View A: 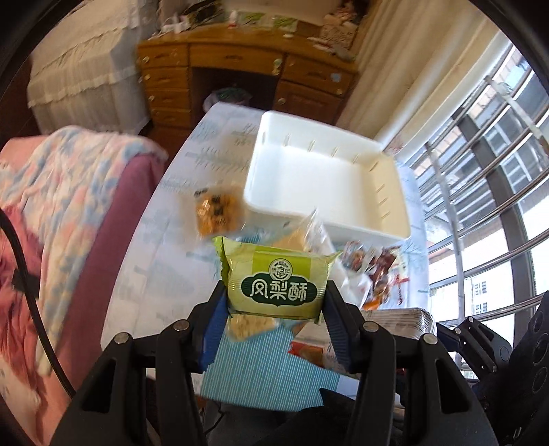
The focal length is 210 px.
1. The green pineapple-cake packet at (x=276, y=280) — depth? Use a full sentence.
In camera coordinates, the green pineapple-cake packet at (x=276, y=280) has a depth of 105 mm.
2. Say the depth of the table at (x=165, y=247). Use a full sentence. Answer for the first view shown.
Along the camera's viewing axis, the table at (x=165, y=247) is 342 mm out.
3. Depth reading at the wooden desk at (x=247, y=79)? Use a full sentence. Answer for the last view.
Seen from the camera, the wooden desk at (x=247, y=79) lies at a depth of 1178 mm.
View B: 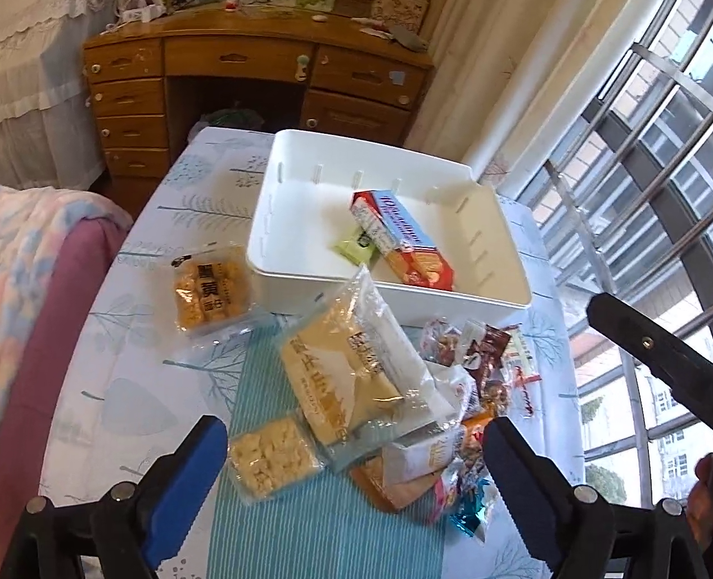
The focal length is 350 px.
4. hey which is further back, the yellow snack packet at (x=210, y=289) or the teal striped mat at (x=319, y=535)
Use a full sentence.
Checking the yellow snack packet at (x=210, y=289) against the teal striped mat at (x=319, y=535), the farther from the camera turns out to be the yellow snack packet.
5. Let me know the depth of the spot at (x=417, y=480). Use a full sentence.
By my estimate, the spot at (x=417, y=480) is 297 mm from the camera.
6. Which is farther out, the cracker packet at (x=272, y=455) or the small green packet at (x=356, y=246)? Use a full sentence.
Given the cracker packet at (x=272, y=455) and the small green packet at (x=356, y=246), the farther one from the lens is the small green packet.
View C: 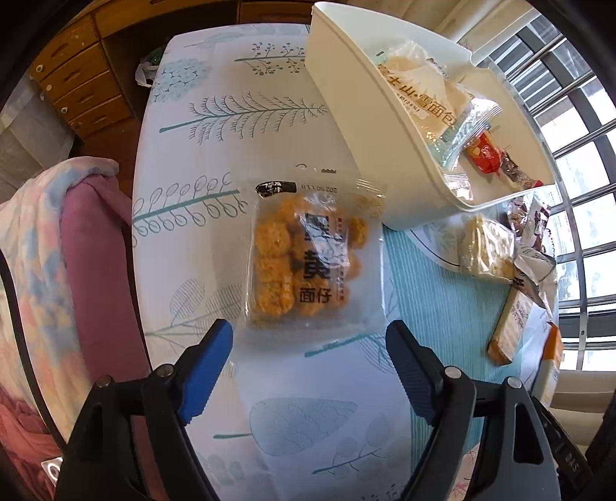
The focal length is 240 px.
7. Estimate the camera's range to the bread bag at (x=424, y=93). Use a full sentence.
The image puts the bread bag at (x=424, y=93) at a depth of 175 mm.
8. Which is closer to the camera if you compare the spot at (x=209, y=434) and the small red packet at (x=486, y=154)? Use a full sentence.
Of the small red packet at (x=486, y=154) and the spot at (x=209, y=434), the one nearer the lens is the spot at (x=209, y=434).
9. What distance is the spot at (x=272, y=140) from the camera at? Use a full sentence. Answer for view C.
The spot at (x=272, y=140) is at a depth of 186 mm.
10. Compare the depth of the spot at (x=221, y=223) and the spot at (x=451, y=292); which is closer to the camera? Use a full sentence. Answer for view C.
Of the spot at (x=221, y=223) and the spot at (x=451, y=292), the camera is closer to the spot at (x=221, y=223).
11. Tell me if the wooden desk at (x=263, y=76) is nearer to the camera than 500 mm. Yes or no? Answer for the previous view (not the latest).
No.
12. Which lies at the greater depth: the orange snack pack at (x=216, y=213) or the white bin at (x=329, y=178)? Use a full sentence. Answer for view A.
Between the orange snack pack at (x=216, y=213) and the white bin at (x=329, y=178), the more distant from the lens is the white bin.
